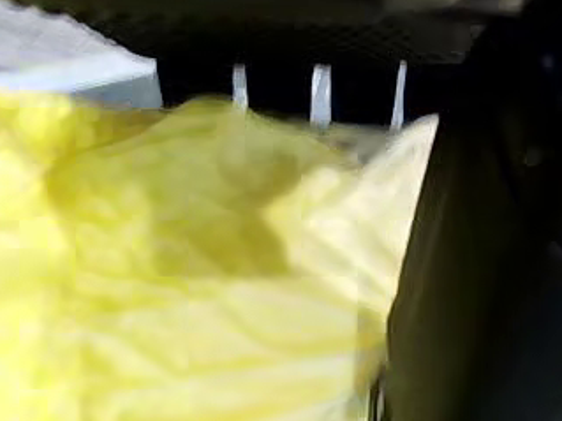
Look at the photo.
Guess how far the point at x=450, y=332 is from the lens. The camera is 2.5in from the point at x=450, y=332.
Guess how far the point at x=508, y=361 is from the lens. The camera is 2.3in from the point at x=508, y=361.
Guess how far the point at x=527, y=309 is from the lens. The camera is 2.2in from the point at x=527, y=309.
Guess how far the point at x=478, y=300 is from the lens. The camera is 2.3in from the point at x=478, y=300.
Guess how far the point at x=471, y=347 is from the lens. The camera is 2.4in from the point at x=471, y=347.
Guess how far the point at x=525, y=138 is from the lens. The camera is 2.0in from the point at x=525, y=138.
